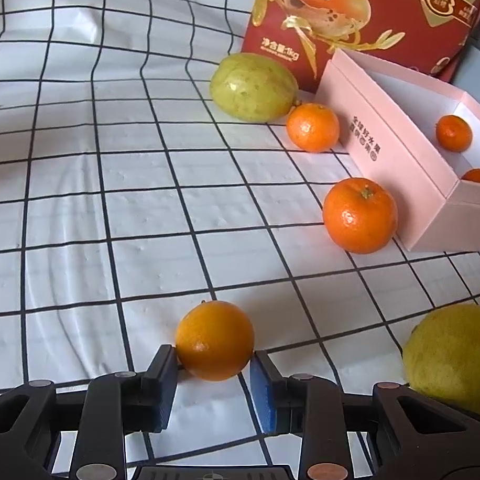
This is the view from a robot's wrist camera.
If the small orange at (x=214, y=339) were spun around to face directly away from the green fruit at (x=461, y=355), which side of the picture would it be facing, left or right?

left

Which way should a virtual pan shift the view, right or left, so that the green fruit at (x=461, y=355) drifts toward the centre?

right

In a left-to-right mirrored copy of this picture, which half holds the pink box at (x=394, y=105): right or left?

left

